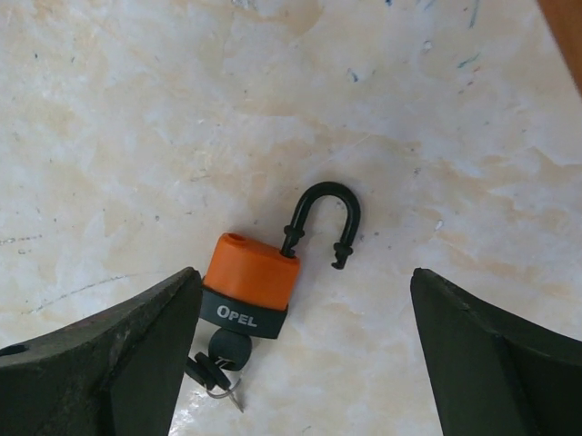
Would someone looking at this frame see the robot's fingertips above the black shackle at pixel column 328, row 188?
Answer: No.
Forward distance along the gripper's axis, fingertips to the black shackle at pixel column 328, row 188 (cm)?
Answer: 5.5 centimeters in the pointing direction.
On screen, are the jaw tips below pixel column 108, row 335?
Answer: No.
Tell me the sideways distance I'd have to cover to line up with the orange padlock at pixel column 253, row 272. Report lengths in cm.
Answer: Maybe 2.7 centimeters to the left.
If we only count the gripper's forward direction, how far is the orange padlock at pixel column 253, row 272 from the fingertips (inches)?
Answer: 0.8 inches ahead.
